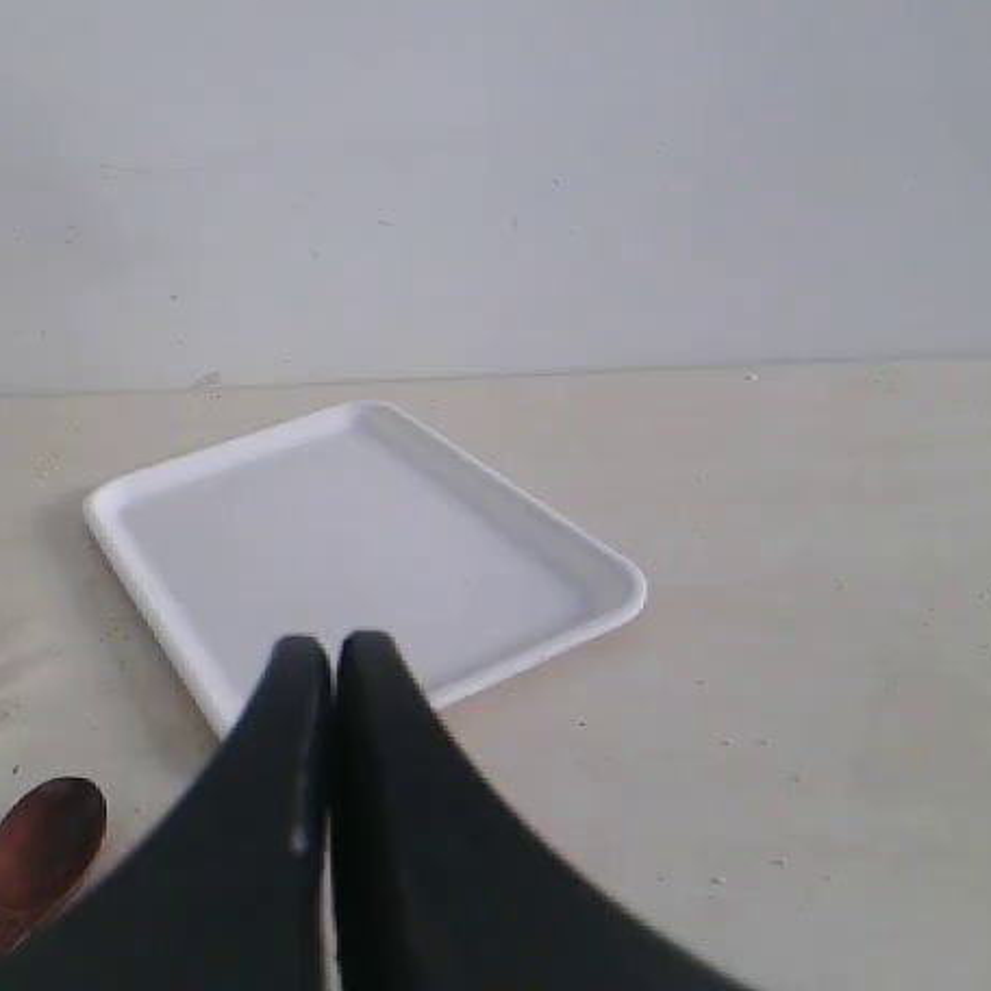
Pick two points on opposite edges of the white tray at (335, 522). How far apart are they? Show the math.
Physical size ≈ 19.7 cm
Edges: (156, 631), (544, 505)
Apparent size = sqrt((544 - 156)^2 + (631 - 505)^2) = 408 px
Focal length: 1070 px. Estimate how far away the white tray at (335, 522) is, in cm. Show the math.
Depth = focal length * physical size / apparent size = 1070 * 19.7 / 408 = 51.7 cm
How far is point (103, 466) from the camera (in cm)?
64.1
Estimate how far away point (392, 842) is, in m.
0.077
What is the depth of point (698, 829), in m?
0.357
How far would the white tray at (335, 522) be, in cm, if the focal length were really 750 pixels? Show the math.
Depth = focal length * physical size / apparent size = 750 * 19.7 / 408 = 36.2 cm
